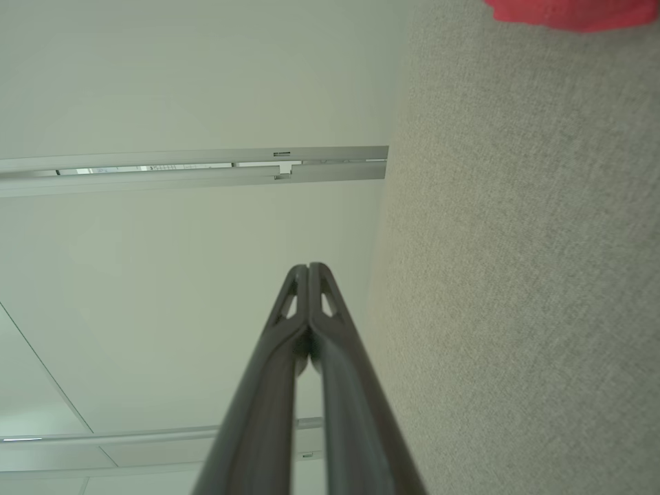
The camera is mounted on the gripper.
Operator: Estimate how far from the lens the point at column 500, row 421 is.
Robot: 21.1 cm
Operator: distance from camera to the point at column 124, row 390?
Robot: 85.4 cm
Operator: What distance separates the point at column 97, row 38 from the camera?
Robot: 46.8 cm
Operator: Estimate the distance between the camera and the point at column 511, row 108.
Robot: 19.1 cm
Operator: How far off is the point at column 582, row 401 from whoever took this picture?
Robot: 15.7 cm
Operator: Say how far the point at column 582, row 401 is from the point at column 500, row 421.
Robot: 6.5 cm
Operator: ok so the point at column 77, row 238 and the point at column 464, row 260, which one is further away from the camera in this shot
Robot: the point at column 77, row 238
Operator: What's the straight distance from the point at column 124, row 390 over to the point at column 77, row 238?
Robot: 47.6 cm
